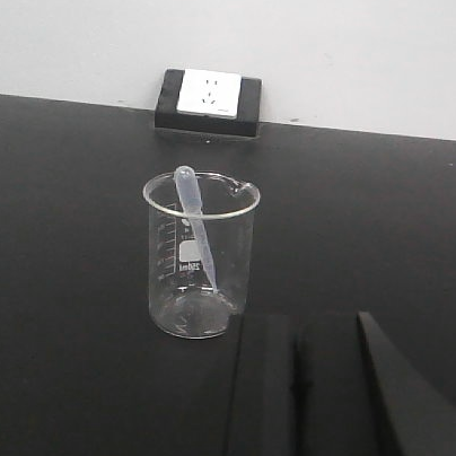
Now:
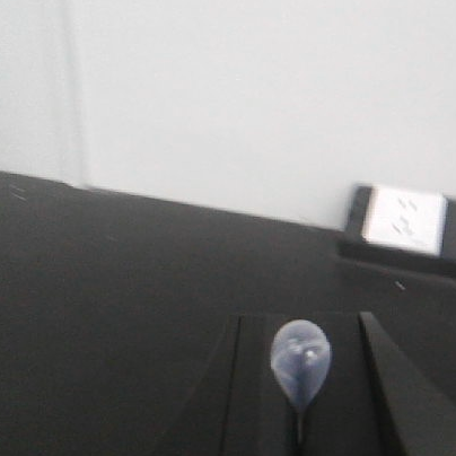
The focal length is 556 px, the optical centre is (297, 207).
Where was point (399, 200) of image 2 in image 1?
[203, 79]
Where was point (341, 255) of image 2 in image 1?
[157, 126]
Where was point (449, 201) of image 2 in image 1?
[245, 79]
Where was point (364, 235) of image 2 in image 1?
[177, 107]
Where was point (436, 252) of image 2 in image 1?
[235, 116]
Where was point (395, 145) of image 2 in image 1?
[197, 31]
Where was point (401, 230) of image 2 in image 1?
[207, 102]
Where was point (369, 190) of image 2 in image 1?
[179, 72]
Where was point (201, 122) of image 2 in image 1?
[9, 11]
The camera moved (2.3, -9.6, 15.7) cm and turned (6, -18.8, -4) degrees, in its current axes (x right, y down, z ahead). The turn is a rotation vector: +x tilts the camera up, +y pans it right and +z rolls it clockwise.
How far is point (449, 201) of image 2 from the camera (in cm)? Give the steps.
Same point in image 1: (245, 79)
Lens distortion: small
Corrected for the turn = (245, 79) rotated by (-6, 18.8, 4) degrees = (437, 140)
Parallax in y = 140 - 201 = -61 px
Pixels from centre = 140 - 207 = -67 px
Depth = (focal length * move down - pixels from centre * move ahead) / parallax = (556 * (-9.6) - (-67) * 15.7) / (-61) = (-5337.6 - (-1051.9)) / (-61) = -4285.7 / (-61) = 70.3 cm
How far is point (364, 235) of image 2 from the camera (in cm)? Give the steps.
Same point in image 1: (177, 107)
Lens distortion: small
Corrected for the turn = (177, 107) rotated by (-6, 18.8, 4) degrees = (367, 166)
Parallax in y = 166 - 235 = -69 px
Pixels from centre = 166 - 207 = -41 px
Depth = (focal length * move down - pixels from centre * move ahead) / parallax = (556 * (-9.6) - (-41) * 15.7) / (-69) = (-5337.6 - (-643.7)) / (-69) = -4693.9 / (-69) = 68.0 cm
